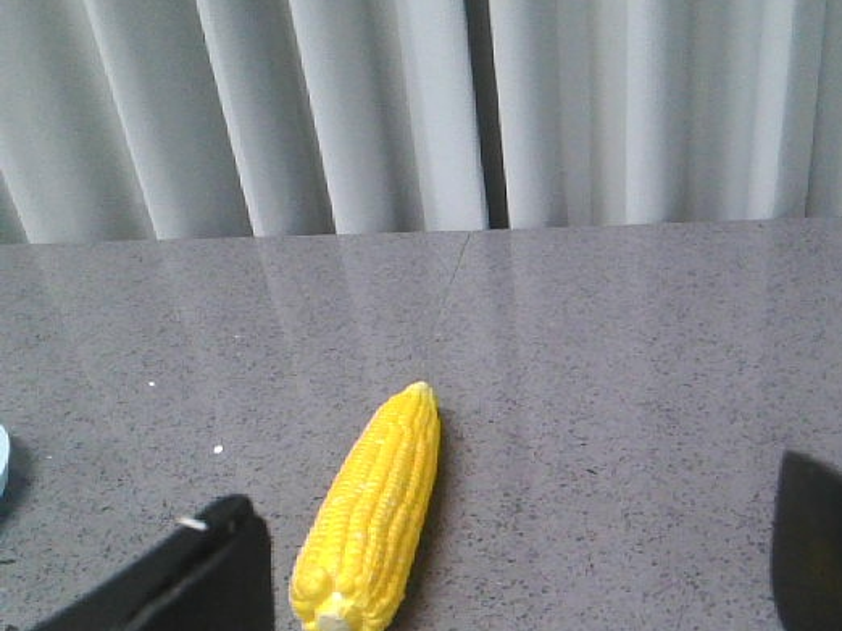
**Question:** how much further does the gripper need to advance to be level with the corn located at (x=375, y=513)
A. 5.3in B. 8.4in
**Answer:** B

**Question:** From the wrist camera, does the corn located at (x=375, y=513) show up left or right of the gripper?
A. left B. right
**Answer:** A

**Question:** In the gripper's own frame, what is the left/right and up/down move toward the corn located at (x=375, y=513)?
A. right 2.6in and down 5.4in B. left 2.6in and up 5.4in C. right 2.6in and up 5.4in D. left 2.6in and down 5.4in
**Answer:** D

